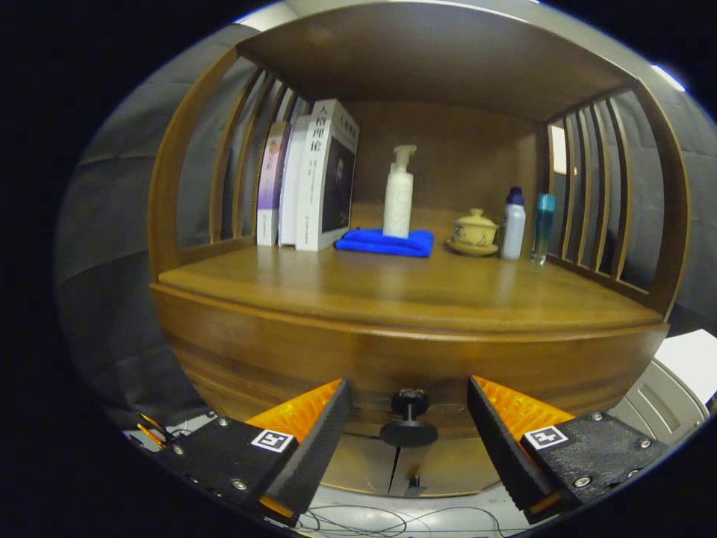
(1) Which is closer to the camera if you compare pixel column 231, row 296 and pixel column 429, row 369?
Solution: pixel column 429, row 369
(2) How far is pixel column 553, row 302 from where the picture was taken?
Solution: 16.5 centimeters
(3) Camera-to-pixel column 555, row 380 range?
Solution: 12.2 centimeters
(4) Depth check: is pixel column 541, row 327 in front of pixel column 563, row 154 from the camera's point of view? Write 1 for yes and 0 for no.
Solution: 1
(5) If I drew a straight line from pixel column 555, row 380 to pixel column 231, row 296, how long would it be?
Solution: 26.0 centimeters
(6) What's the distance to pixel column 528, row 257 from the camera position?
Solution: 38.4 centimeters
